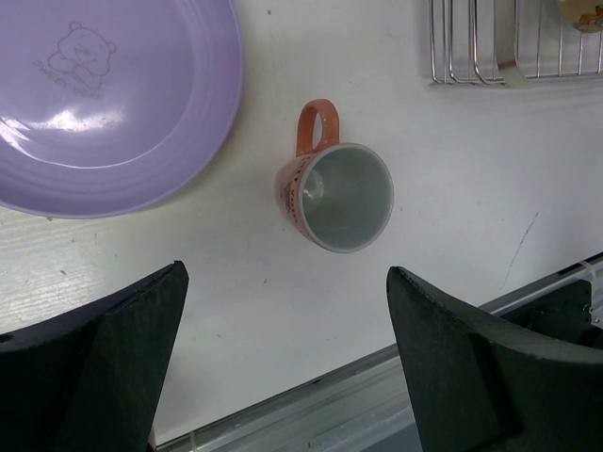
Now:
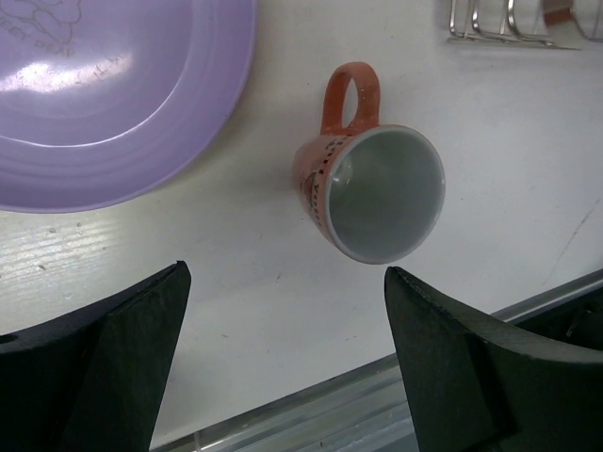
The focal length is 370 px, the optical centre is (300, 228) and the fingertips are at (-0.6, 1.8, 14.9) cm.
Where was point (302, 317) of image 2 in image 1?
[287, 319]
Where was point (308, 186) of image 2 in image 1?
[286, 193]
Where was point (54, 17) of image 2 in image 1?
[89, 70]
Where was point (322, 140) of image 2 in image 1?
[296, 159]
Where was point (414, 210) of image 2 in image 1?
[371, 211]
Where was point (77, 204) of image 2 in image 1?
[98, 212]
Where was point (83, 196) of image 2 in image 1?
[105, 206]
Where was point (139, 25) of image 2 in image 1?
[153, 76]
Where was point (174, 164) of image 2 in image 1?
[178, 180]
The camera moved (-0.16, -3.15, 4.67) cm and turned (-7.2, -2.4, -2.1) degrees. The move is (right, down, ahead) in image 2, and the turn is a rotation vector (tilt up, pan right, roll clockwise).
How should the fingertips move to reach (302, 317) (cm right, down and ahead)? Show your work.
In image 1: (287, 319)
Lens distortion: small
Without the rotation = (287, 319) rotated by (7.2, 2.4, 2.1) degrees = (300, 271)
Disparity in y = 271 − 317 = -46 px
Pixels from centre = 271 − 228 = 43 px
Depth = (focal length × move down − pixels from centre × move ahead) / disparity = (370 × (-3.15) − 43 × 4.67) / (-46) = (-1165.5 − 200.81) / (-46) = -1366.31 / (-46) = 29.7 cm
Right of the camera = (x − centre x) × depth / focal length = (302 − 300) × 29.7 / 370 = 0.2 cm
Down from the camera = (y − centre y) × depth / focal length = (317 − 228) × 29.7 / 370 = 7.1 cm
From the fingertips = (right, down, depth) − fingertips = (0.2, 7.1, 29.7) − (-0.6, 1.8, 14.9) = (0.8, 5.3, 14.8) cm
Would closing now pinch that exact spot? no
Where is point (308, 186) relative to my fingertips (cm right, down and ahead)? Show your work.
In image 1: (286, 193)
Lens distortion: small
Without the rotation = (286, 193) rotated by (7.2, 2.4, 2.1) degrees = (304, 145)
Disparity in y = 145 − 186 = -41 px
Pixels from centre = 145 − 228 = -83 px
Depth = (focal length × move down − pixels from centre × move ahead) / disparity = (370 × (-3.15) − (-83) × 4.67) / (-41) = (-1165.5 − (-387.61)) / (-41) = -777.89 / (-41) = 19.0 cm
Right of the camera = (x − centre x) × depth / focal length = (308 − 300) × 19.0 / 370 = 0.4 cm
Down from the camera = (y − centre y) × depth / focal length = (186 − 228) × 19.0 / 370 = -2.2 cm
From the fingertips = (right, down, depth) − fingertips = (0.4, -2.2, 19.0) − (-0.6, 1.8, 14.9) = (1.0, -4.0, 4.1) cm
Would closing now pinch that exact spot? no
